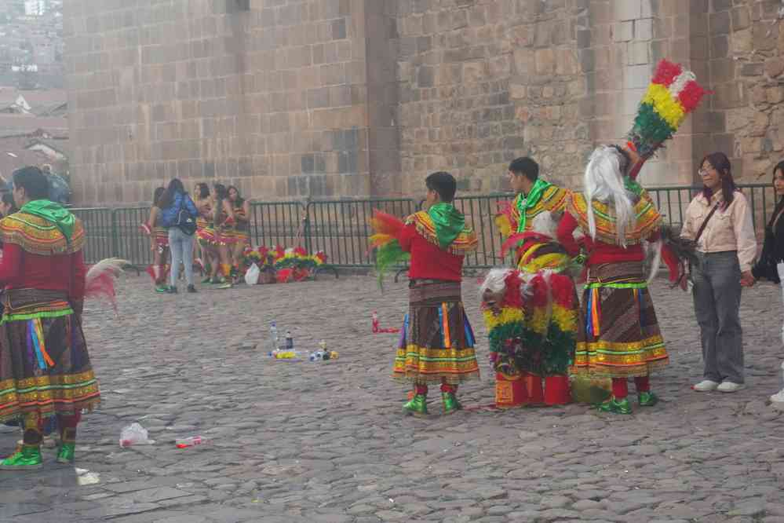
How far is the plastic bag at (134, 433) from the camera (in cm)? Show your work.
Edge pixels: (118, 441), (154, 441)
True size: about 21.2 cm
Size in pixels = 154 - 118 = 36 px
Focal length: about 1780 px
Distance from the camera = focal length * true size / size in pixels = 1780 * 21.2 / 36 = 1048.2 cm
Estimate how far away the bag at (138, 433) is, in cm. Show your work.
Edge pixels: (118, 442), (153, 442)
True size: about 21.0 cm
Size in pixels = 153 - 118 = 35 px
Distance from the camera = focal length * true size / size in pixels = 1780 * 21.0 / 35 = 1068.0 cm
